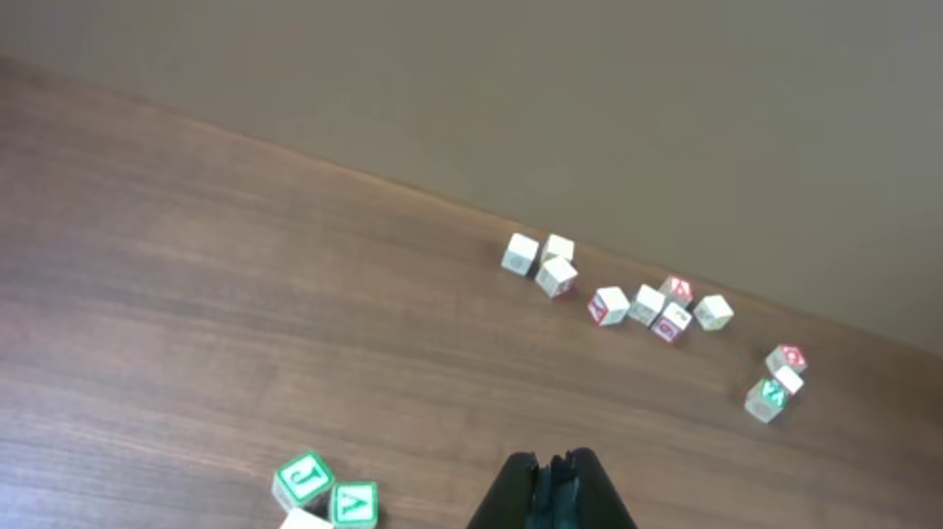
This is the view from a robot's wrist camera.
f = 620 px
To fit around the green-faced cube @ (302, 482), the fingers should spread 4.0 cm.
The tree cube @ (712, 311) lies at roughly 73.1 cm from the camera.
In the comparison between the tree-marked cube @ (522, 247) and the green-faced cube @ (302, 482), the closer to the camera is the green-faced cube.
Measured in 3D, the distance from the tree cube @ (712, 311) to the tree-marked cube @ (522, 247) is 24.1 cm.
